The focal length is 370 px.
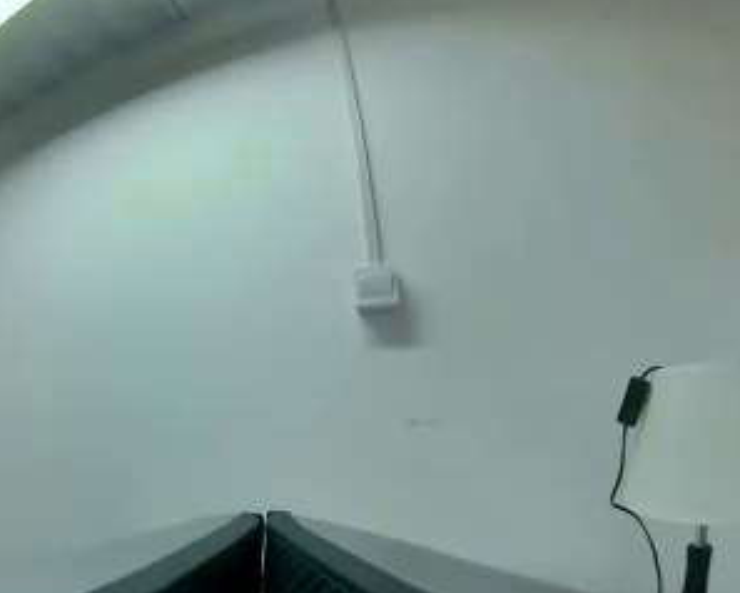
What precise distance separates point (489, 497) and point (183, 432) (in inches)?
26.26

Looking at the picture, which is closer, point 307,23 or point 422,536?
point 422,536

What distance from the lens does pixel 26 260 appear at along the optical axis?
94.5 centimetres

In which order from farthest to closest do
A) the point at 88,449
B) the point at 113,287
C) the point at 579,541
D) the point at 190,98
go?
1. the point at 190,98
2. the point at 113,287
3. the point at 88,449
4. the point at 579,541

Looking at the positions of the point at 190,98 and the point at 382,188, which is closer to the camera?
the point at 382,188

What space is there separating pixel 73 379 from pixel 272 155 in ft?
2.708

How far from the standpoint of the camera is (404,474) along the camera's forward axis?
695 millimetres

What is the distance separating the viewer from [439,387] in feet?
2.422

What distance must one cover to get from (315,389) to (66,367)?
73.7cm

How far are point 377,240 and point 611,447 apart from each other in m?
0.633

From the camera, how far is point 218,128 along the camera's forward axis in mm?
977

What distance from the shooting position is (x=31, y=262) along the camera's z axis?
0.938m

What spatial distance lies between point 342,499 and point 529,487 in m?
0.363

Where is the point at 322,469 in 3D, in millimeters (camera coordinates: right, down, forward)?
(-85, 348, 708)

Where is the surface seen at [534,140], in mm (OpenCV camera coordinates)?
(393, -363, 870)

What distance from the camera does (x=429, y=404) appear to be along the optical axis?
730 millimetres

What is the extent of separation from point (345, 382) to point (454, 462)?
26.6 cm

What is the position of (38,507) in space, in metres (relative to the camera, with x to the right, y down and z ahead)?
(-0.925, 0.606, 0.708)

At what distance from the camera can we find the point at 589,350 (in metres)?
0.733

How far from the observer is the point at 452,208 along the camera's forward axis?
84.0cm

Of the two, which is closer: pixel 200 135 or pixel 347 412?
pixel 347 412

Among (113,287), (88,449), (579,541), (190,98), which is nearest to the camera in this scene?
(579,541)

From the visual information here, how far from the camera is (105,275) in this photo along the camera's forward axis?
88.6 cm
